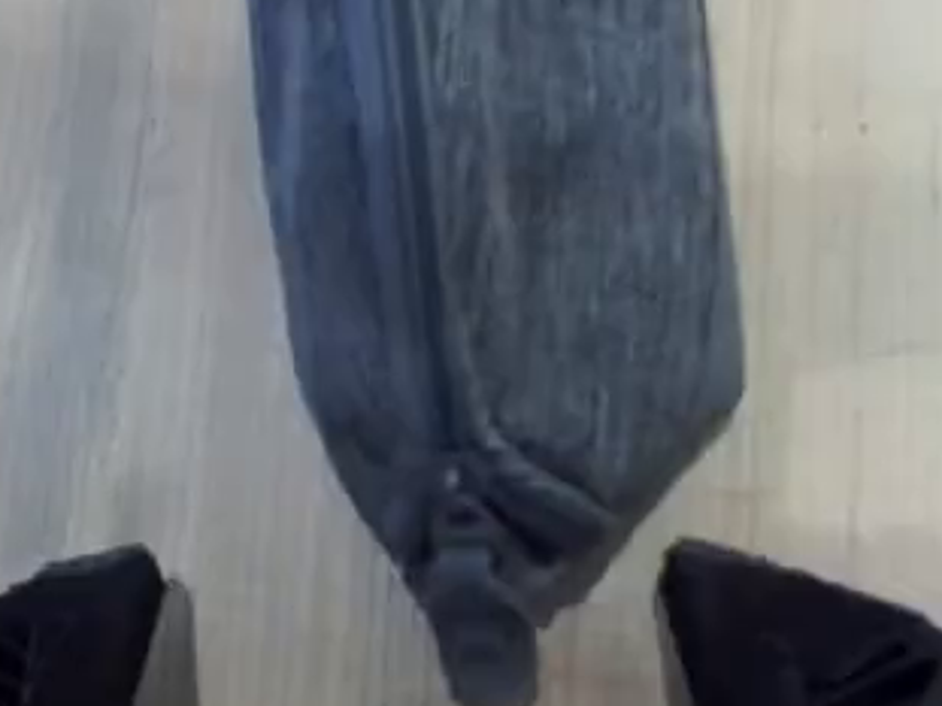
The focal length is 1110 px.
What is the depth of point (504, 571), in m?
0.177
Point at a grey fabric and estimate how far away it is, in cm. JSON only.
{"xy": [483, 98], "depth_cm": 16.3}
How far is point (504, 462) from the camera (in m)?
0.166
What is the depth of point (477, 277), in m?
0.161
